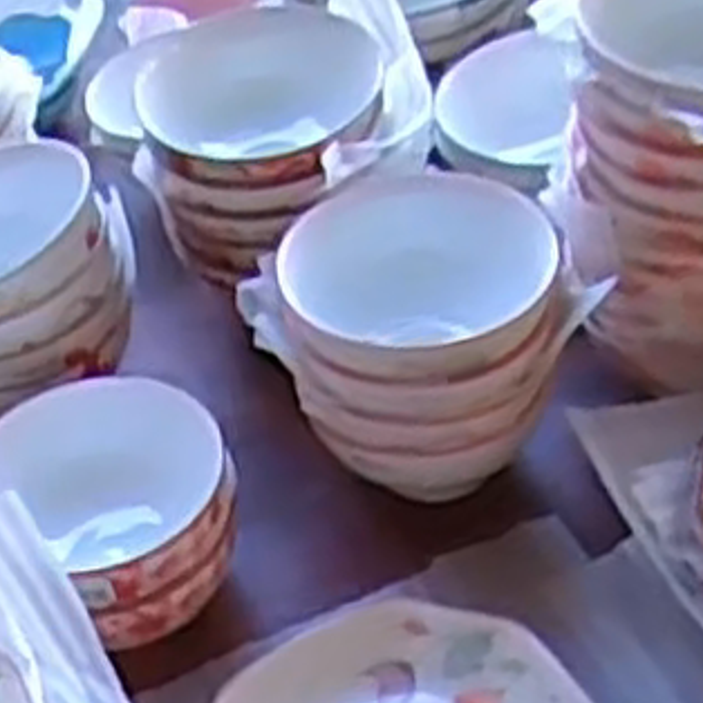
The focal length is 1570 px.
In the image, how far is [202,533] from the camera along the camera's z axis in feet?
2.29

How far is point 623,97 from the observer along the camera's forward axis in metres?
0.68

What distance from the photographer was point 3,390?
799mm

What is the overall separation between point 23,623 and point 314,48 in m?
0.37

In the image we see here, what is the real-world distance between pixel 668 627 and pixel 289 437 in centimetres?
21.1

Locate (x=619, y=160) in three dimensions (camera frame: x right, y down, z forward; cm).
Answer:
(11.5, -8.2, 70.7)

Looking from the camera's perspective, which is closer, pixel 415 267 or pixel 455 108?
pixel 415 267

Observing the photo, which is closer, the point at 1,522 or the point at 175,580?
the point at 1,522

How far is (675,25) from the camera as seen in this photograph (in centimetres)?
71.8

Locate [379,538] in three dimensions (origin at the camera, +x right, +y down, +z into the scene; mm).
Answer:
(14, 94, 792)

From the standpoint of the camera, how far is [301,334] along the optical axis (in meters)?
0.73

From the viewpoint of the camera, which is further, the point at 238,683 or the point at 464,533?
the point at 464,533

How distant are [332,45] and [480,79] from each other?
0.12 metres

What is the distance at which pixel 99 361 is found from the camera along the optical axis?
2.675 feet

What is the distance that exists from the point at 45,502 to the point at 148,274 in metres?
0.22

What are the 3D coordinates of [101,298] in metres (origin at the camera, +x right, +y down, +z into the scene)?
(-0.127, -0.027, 0.799)

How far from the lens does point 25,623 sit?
0.57 m

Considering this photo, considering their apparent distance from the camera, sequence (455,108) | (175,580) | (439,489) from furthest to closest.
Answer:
(455,108) → (439,489) → (175,580)

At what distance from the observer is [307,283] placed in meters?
0.74

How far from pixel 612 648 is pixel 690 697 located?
1.71 inches

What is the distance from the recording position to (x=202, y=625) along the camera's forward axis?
74.7 cm

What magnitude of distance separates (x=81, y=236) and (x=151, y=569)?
7.30 inches

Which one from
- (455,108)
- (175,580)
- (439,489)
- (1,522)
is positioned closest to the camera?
(1,522)
